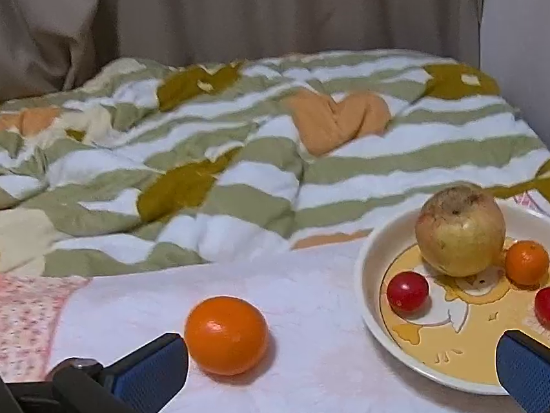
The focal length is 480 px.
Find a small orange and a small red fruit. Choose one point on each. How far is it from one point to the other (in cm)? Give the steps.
Small orange: pixel (224, 329), depth ≈ 30.8 cm
Small red fruit: pixel (407, 289), depth ≈ 34.7 cm
Gap in the image plane ≈ 12.7 cm
Depth gap = 34.7 - 30.8 = 3.9 cm
Distance = √(gap in the image plane² + depth gap²) = √(12.7² + 3.9²) = 13.3 cm
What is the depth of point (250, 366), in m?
0.319
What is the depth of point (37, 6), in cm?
100.8
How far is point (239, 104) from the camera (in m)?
1.050
